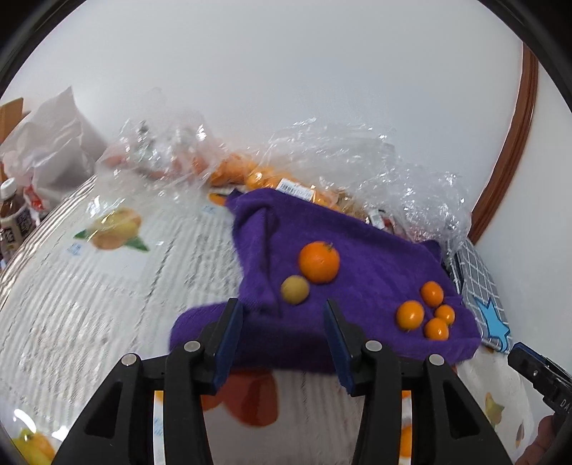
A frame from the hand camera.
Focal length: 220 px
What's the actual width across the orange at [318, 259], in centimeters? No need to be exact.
about 4cm
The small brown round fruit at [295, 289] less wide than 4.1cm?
yes
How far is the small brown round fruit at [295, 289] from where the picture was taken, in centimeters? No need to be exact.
about 18cm
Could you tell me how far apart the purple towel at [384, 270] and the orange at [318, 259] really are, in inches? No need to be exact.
about 6in
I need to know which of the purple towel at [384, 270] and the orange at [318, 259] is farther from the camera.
the purple towel
